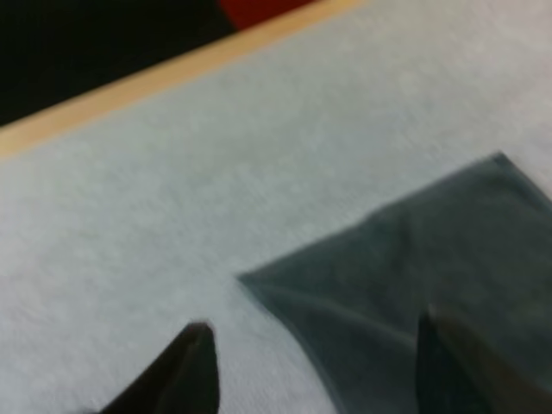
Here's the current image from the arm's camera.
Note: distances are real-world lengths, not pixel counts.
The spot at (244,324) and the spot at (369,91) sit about 25.7cm from each other.
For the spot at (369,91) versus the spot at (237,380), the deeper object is the spot at (369,91).
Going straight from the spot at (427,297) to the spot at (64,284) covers 30.2cm.
